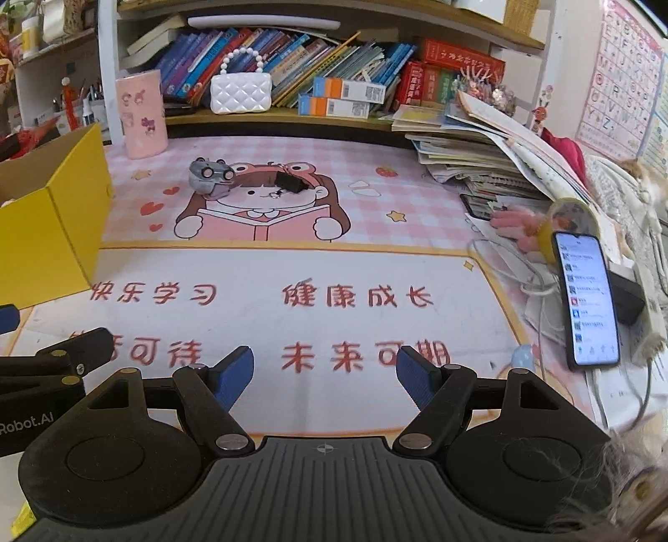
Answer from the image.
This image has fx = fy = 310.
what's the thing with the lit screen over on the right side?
a smartphone
Straight-line distance, point (269, 42) to point (358, 113)? In cm, please.
Approx. 24.4 centimetres.
how far is the point at (293, 182) from the small grey toy car at (210, 176) in real life
In cm, please.
Approx. 10.9 centimetres.
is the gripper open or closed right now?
the gripper is open, with a gap between its two fingers.
Say the depth of the small grey toy car at (210, 176). In cm, please.
Approx. 34.7 centimetres.
Please identify which of point (358, 113) and the point at (293, 182) is nearest the camera.
The point at (293, 182).
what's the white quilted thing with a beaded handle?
it's a small white handbag.
